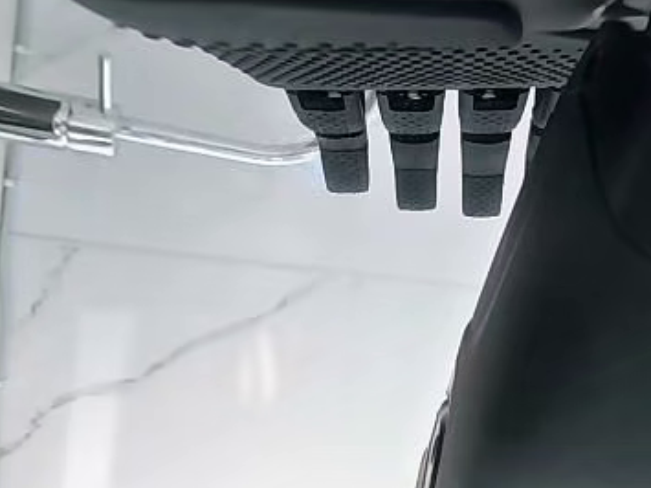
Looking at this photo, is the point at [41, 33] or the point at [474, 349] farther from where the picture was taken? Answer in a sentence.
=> Seen from the camera, of the point at [41, 33] and the point at [474, 349] the further one is the point at [41, 33].
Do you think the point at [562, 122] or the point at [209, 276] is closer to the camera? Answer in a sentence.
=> Of the point at [562, 122] and the point at [209, 276], the shallower in depth is the point at [562, 122].
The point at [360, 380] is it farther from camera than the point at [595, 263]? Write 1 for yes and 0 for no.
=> 1
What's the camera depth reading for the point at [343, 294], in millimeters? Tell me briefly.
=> The point at [343, 294] is at a depth of 703 millimetres.
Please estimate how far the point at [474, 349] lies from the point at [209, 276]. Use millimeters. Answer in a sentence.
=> The Euclidean distance from the point at [474, 349] to the point at [209, 276] measures 604 millimetres.
